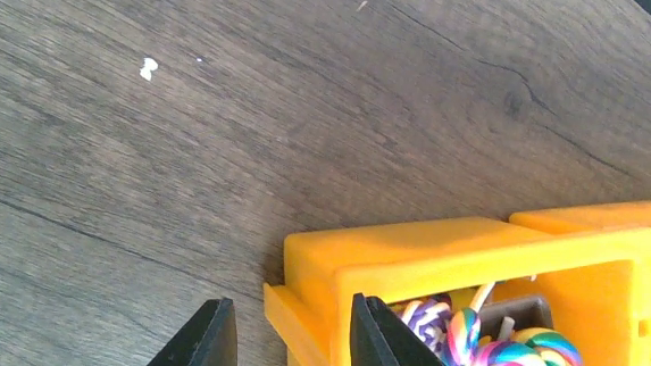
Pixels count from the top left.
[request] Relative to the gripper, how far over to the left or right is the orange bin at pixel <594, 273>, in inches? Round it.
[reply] The side offset from the fingertips to the orange bin at pixel <594, 273> works out to 5 in right.
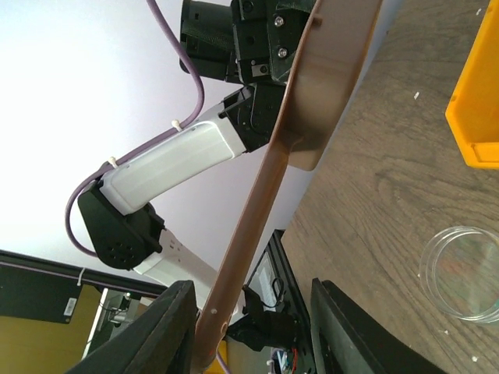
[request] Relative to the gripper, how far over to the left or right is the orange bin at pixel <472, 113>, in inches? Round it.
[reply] The side offset from the fingertips to the orange bin at pixel <472, 113> works out to 9 in right.
